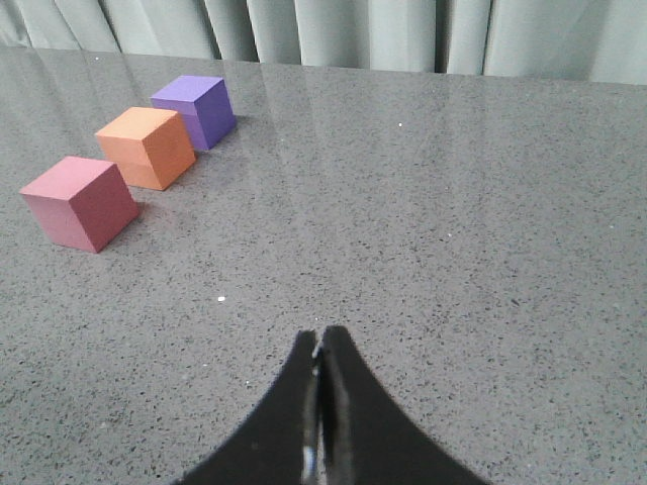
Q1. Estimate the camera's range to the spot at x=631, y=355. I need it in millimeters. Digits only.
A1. 300

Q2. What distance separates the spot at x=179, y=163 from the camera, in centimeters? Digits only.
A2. 52.6

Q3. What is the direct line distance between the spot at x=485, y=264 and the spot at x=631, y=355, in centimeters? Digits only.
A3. 10.8

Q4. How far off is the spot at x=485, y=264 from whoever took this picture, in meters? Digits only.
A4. 0.372

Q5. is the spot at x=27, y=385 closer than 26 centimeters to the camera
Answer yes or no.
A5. no

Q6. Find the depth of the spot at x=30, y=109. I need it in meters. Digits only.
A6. 0.732

